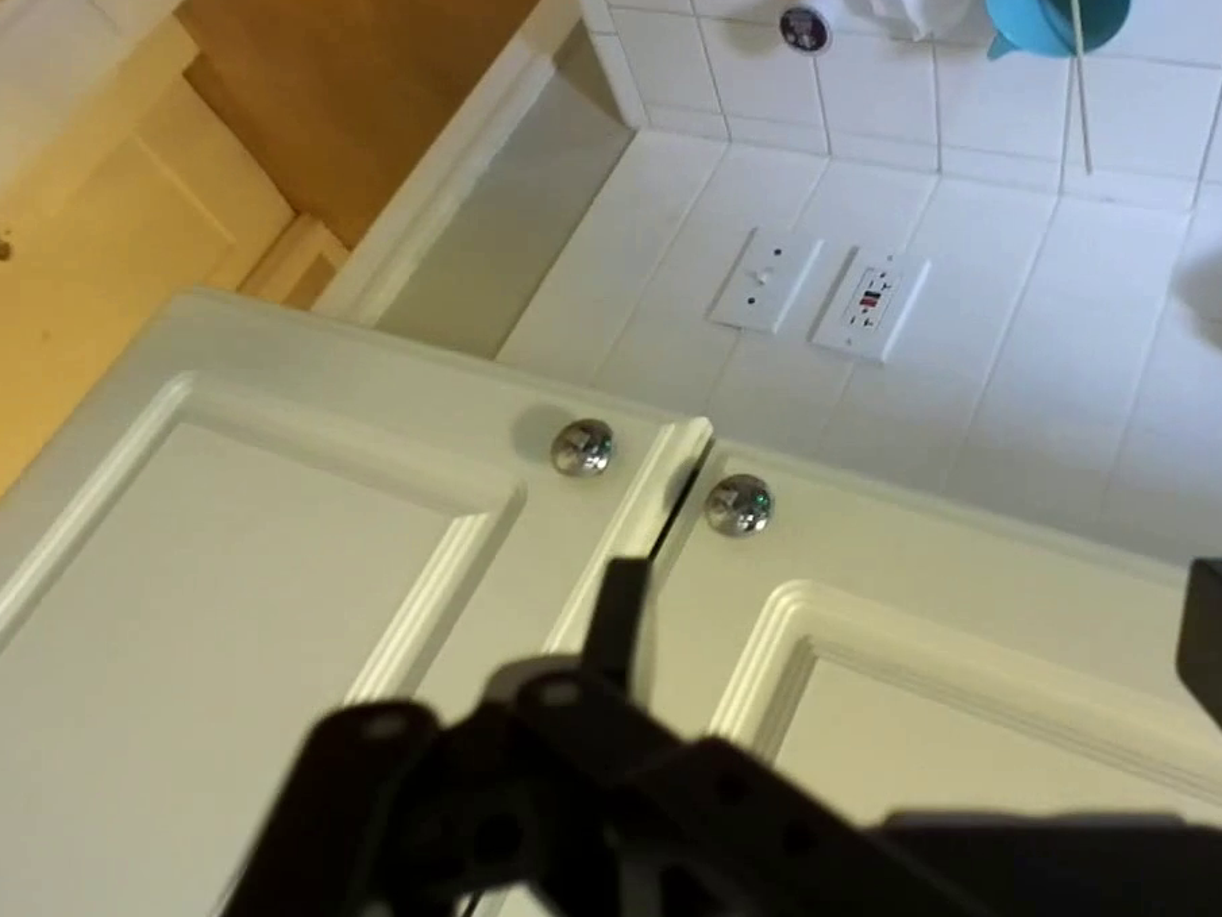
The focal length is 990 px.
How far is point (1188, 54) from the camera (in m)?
0.73
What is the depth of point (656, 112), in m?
1.01
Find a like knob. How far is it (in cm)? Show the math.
Pixel: (737, 505)
Edges: (702, 505), (774, 505)
Size in pixels = 774 − 702 = 72 px
Real size ≈ 3.1 cm
Distance = focal length × real size ÷ size in pixels = 990 × 3.1 ÷ 72 = 42.6 cm
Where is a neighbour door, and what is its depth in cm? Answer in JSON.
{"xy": [949, 724], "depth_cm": 38.2}
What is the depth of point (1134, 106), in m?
0.78
